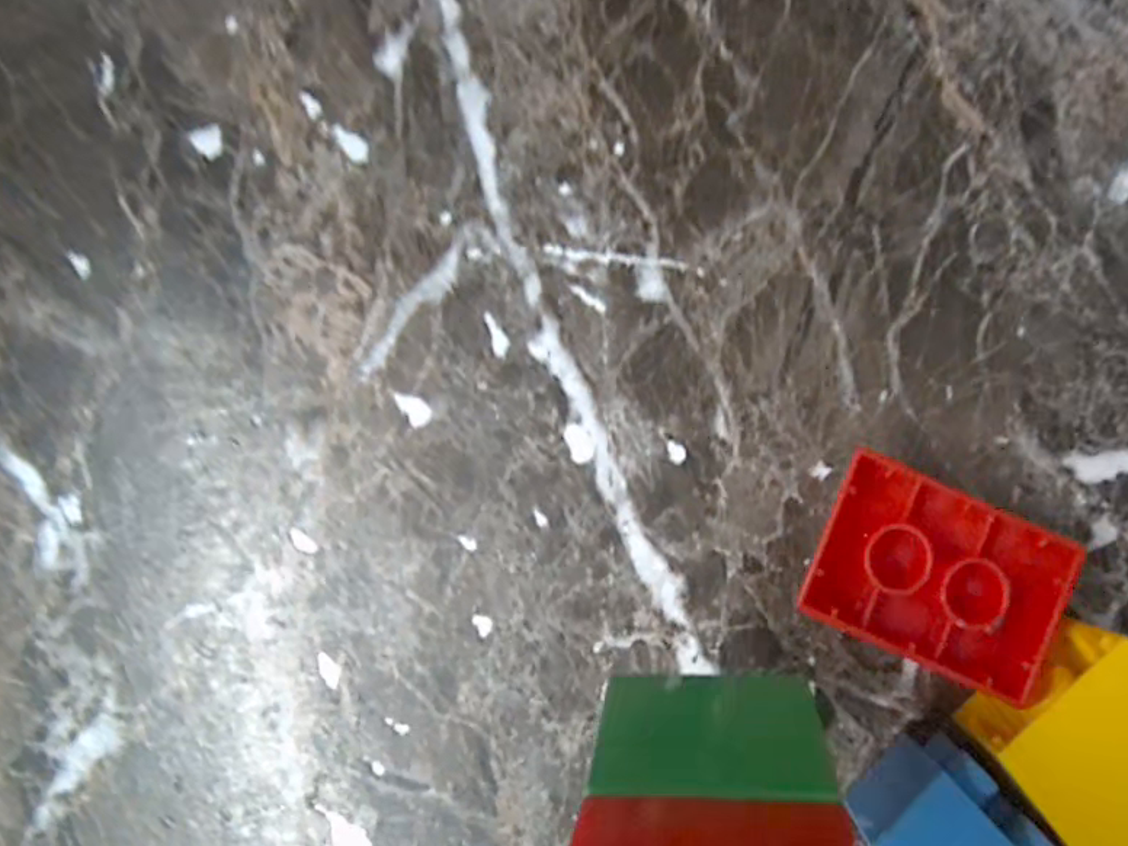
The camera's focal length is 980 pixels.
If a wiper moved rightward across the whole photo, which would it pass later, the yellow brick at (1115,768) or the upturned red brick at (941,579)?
the yellow brick
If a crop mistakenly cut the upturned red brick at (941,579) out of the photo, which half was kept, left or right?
left
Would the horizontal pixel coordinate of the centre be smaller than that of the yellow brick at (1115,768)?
yes
